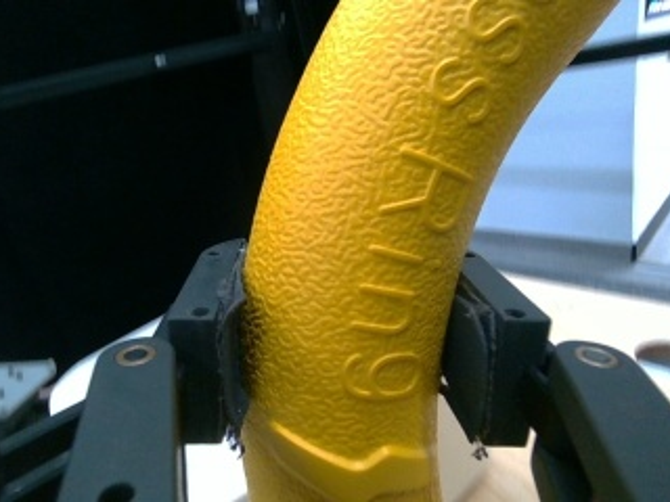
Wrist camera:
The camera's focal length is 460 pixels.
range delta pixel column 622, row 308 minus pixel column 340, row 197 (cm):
40
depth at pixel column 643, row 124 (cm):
146
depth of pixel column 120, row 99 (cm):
121
